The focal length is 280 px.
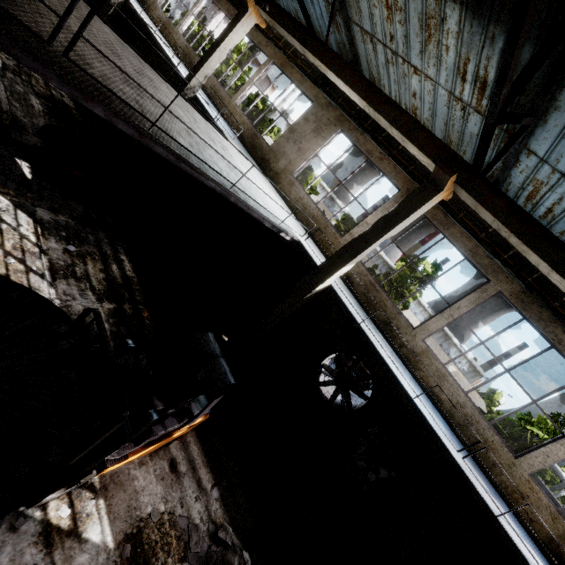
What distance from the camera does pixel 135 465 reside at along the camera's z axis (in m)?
4.98

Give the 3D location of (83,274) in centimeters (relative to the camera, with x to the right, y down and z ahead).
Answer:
(-472, -18, 669)

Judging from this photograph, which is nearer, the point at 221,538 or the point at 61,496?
the point at 61,496

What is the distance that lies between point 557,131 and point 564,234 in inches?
126

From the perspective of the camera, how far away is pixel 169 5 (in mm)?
52969

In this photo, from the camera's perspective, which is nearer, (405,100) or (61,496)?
(61,496)

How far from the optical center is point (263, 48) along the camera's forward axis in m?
13.9

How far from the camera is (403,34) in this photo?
24.6 feet

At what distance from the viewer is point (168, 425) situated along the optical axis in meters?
4.71

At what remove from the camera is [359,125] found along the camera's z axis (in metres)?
10.9

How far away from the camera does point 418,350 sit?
895cm

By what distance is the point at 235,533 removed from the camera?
220 inches

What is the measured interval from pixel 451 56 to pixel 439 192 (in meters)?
3.22

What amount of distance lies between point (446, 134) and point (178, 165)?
8618mm

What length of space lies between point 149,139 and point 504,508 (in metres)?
11.1

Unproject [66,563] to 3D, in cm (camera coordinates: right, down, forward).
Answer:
(-278, 362, 363)

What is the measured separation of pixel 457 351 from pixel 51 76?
53.6m

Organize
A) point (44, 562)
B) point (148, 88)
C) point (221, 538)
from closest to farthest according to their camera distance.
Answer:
point (44, 562) < point (221, 538) < point (148, 88)

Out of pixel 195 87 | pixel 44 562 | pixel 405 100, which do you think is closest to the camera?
pixel 44 562

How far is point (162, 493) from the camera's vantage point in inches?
199

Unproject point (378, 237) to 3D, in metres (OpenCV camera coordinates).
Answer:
(2.38, -1.13, 7.02)

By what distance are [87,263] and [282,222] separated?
495 cm

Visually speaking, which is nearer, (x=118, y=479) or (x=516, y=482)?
(x=118, y=479)
